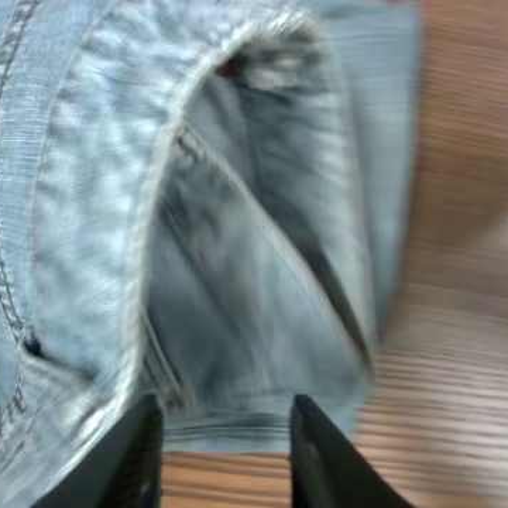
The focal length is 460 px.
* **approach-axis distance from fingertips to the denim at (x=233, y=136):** 17.6 centimetres
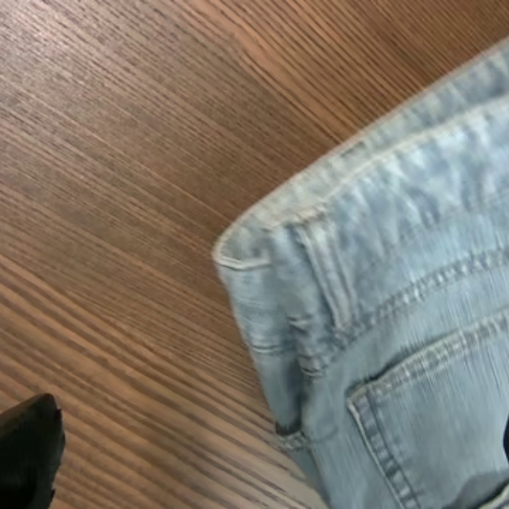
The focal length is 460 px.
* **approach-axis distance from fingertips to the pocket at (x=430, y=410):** 9.6 centimetres
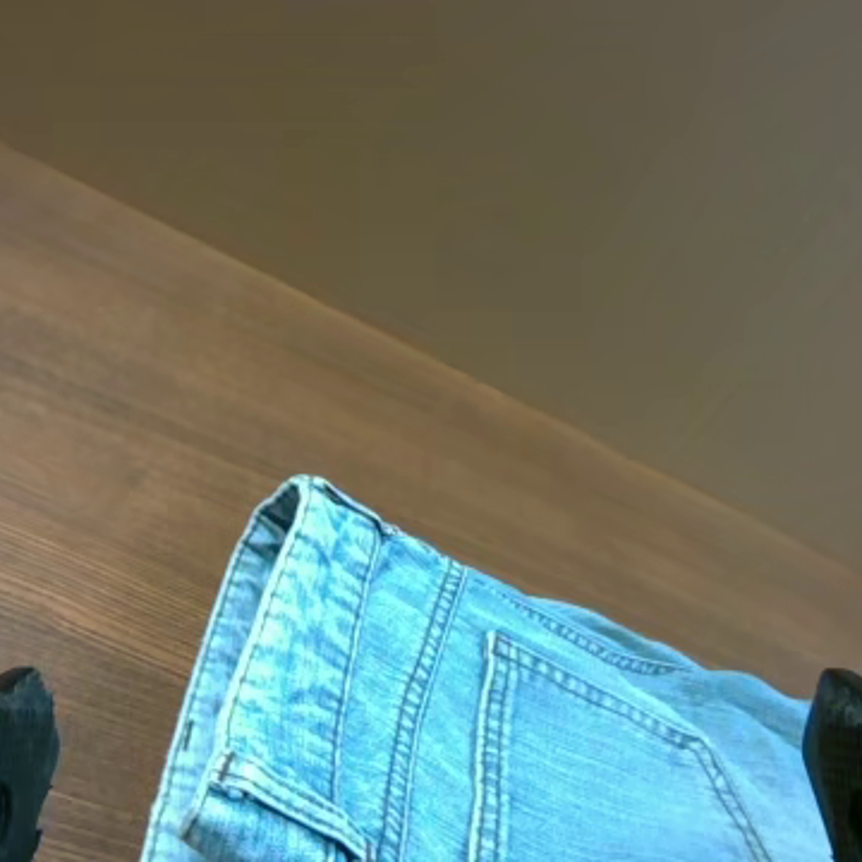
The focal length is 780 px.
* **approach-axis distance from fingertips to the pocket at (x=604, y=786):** 17.1 centimetres
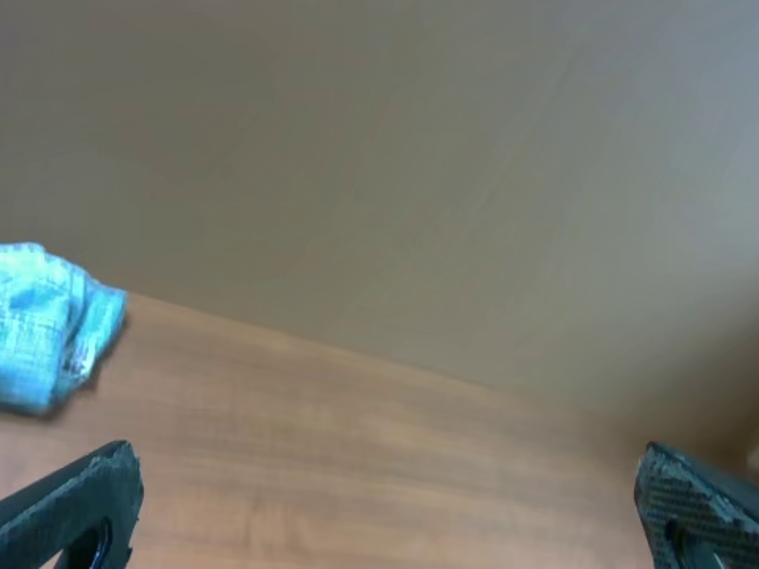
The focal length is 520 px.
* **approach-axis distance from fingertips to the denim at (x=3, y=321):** 27.3 centimetres
